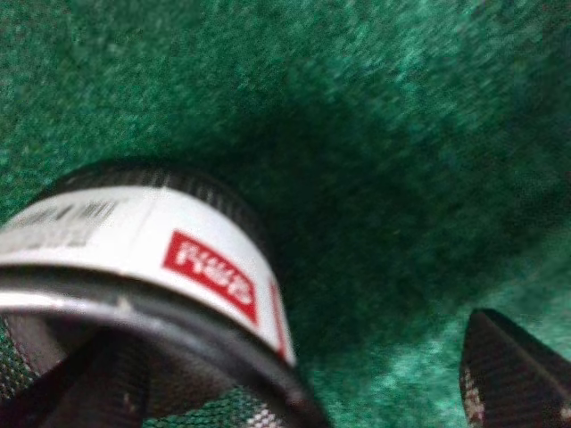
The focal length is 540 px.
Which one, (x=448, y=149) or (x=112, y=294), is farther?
(x=448, y=149)

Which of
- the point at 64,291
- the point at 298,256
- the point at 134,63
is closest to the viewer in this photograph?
the point at 64,291

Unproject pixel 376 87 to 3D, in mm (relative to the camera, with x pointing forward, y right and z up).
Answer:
(156, 26, 35)

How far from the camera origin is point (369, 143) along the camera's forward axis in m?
0.161

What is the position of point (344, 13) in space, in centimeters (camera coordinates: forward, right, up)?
(14.9, 1.6, 5.4)

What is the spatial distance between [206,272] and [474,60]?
108mm

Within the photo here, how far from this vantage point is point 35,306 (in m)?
0.075

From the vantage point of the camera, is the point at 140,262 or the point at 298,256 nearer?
the point at 140,262

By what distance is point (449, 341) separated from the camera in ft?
0.609

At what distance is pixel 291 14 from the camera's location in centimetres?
14.8

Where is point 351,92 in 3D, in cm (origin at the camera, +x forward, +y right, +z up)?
(15.6, 1.9, 3.4)

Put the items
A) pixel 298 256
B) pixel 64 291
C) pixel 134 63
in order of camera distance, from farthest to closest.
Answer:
pixel 298 256 → pixel 134 63 → pixel 64 291

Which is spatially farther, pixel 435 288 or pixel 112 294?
pixel 435 288

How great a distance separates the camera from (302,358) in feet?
0.597

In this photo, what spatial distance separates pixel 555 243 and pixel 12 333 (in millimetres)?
169

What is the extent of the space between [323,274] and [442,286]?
4.0 centimetres

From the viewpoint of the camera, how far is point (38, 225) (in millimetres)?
99

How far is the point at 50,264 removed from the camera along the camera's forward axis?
81 mm

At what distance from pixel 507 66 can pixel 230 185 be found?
0.087 meters

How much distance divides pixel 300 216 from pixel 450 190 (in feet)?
0.155

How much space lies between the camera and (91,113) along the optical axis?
150 mm

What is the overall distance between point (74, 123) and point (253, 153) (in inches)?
1.97

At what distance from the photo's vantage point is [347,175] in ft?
0.537
